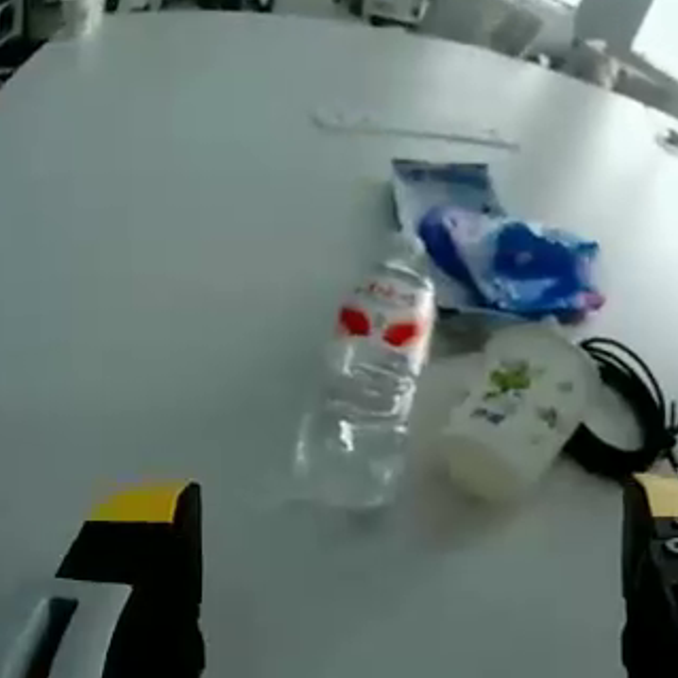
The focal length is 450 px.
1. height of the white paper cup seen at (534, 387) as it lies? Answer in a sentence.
I'd say 6.5cm.
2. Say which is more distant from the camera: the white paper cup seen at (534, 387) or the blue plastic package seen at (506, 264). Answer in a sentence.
I think the blue plastic package.
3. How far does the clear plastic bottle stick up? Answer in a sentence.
It's 5.6cm tall.
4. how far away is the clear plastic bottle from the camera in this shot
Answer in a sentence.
It's 18.9cm away.
